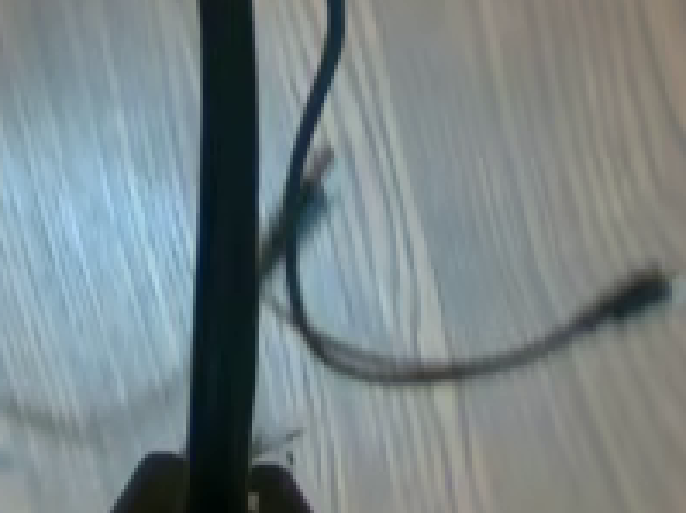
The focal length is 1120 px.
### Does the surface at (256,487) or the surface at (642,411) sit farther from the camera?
surface at (642,411)

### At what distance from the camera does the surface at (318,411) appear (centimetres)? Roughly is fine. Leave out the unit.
42

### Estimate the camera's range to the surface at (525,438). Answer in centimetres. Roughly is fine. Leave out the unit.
45

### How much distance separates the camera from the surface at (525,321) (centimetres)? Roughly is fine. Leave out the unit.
44

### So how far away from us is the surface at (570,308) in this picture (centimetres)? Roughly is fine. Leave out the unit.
44

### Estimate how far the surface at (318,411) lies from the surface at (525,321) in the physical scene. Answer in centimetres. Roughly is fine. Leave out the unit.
9

